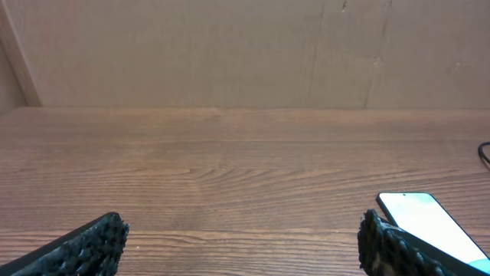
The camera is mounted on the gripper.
Measured along the approach axis, the fingertips are short of the phone by 176 millimetres.
In the left-right direction, the phone is displaced from the claw by 221 millimetres to the right.
